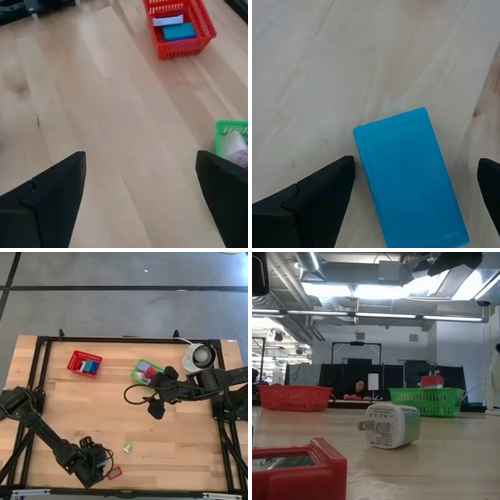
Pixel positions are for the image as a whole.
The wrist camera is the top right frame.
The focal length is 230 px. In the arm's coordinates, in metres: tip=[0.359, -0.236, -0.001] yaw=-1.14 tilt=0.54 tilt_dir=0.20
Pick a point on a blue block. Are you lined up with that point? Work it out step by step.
Blue block: pixel (411, 177)
Spot straight below the gripper: (415, 167)
Gap right in the picture ≈ -0.005 m
Gap up in the picture ≈ -0.004 m
Picture right, in the arm's axes = (cos(yaw), sin(yaw)) = (cos(-1.14), sin(-1.14)) = (0.418, -0.909)
Picture up, in the arm's axes = (-sin(yaw), cos(yaw)) = (0.909, 0.418)
Move = gap right × picture right + gap up × picture up = -0.005 × (0.418, -0.909) + (-0.004) × (0.909, 0.418) = (-0.006, 0.003) m
Target = tip + move = (0.359, -0.236) + (-0.006, 0.003) = (0.353, -0.233) m
Length of the move = √((-0.006)² + 0.003²) = 0.007 m
Lined up (within 0.02 m)? 0.007 < 0.02, so yes
